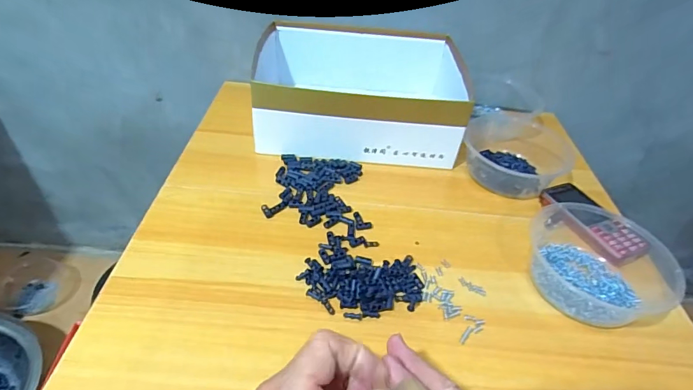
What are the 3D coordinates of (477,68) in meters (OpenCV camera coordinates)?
(0.222, -0.215, 0.715)

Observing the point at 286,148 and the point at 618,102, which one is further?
the point at 618,102

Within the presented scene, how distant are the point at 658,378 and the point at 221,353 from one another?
1.301 ft

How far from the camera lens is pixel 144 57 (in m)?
0.731

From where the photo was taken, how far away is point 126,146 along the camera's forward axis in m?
0.870

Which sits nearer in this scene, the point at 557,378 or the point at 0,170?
the point at 557,378

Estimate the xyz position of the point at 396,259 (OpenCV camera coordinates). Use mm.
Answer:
(55, 71, 463)

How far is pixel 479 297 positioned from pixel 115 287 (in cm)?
36.5

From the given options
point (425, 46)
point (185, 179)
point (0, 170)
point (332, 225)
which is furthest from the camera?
point (0, 170)

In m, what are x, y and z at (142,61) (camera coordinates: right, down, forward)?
(-0.357, -0.233, 0.736)

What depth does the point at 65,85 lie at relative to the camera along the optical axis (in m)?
0.765

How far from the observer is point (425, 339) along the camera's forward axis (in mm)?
396

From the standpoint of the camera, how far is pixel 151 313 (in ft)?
1.294

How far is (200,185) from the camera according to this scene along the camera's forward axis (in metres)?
0.544

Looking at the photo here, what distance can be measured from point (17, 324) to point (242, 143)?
2.056 feet

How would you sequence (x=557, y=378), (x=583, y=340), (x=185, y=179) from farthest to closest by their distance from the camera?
(x=185, y=179) → (x=583, y=340) → (x=557, y=378)

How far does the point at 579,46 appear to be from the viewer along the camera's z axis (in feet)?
2.312

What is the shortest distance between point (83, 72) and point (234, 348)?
2.064 ft

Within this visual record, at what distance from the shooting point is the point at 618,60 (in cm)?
72.6

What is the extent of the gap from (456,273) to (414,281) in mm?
52

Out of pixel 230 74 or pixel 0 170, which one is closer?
pixel 230 74

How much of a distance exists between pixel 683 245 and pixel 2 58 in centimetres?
155.4

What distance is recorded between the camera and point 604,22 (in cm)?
68.2
